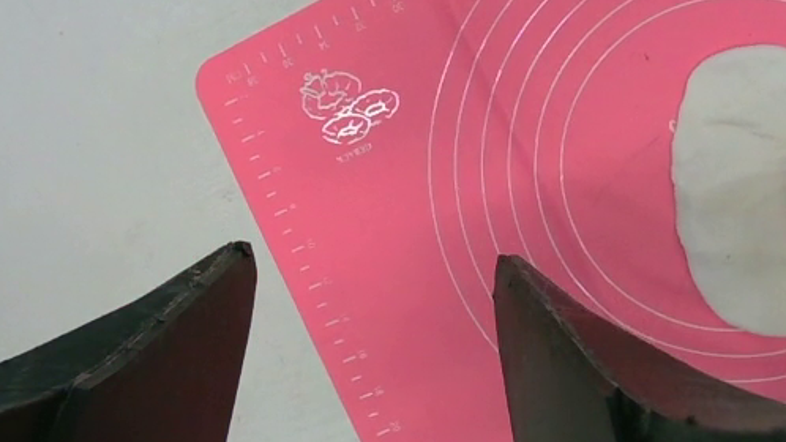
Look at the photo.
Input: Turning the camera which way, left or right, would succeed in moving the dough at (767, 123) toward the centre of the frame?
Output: right
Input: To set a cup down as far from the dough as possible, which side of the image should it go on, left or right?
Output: left
